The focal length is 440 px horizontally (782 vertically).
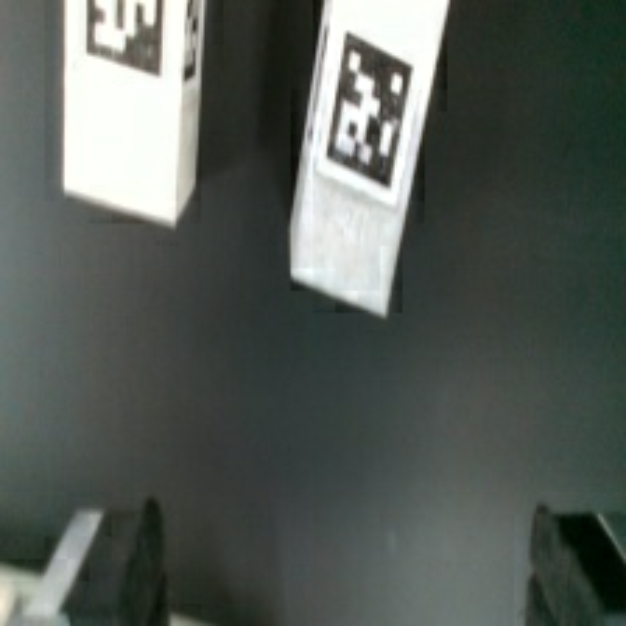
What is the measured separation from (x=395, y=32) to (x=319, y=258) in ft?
0.136

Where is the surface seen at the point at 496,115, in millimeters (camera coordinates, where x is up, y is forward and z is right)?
(39, 159, 64)

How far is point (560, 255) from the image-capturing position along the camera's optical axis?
0.561 ft

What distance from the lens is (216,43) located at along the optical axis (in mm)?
147

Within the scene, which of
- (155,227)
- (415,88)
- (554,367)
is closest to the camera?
(415,88)

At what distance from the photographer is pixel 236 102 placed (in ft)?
0.496

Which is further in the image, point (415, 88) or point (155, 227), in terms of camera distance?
point (155, 227)

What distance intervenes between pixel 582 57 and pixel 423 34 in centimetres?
7.4

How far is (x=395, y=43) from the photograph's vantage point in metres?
0.123

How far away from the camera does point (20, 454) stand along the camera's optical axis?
0.169 m

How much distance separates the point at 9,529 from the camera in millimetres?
175

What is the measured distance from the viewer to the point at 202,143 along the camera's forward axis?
15.3 cm

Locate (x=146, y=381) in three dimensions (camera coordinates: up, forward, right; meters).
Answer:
(-0.016, 0.168, -0.065)

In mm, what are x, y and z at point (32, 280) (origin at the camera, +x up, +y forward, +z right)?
(5, 157, -101)

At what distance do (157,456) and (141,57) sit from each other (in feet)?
0.297

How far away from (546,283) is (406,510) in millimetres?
76

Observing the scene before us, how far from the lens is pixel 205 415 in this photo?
0.564ft

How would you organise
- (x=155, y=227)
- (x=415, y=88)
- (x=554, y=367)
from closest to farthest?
(x=415, y=88)
(x=155, y=227)
(x=554, y=367)

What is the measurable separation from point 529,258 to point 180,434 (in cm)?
14.0

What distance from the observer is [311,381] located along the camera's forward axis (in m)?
0.173

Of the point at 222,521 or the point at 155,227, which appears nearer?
the point at 155,227

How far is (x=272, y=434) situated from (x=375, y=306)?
0.200 feet

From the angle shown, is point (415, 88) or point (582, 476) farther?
point (582, 476)
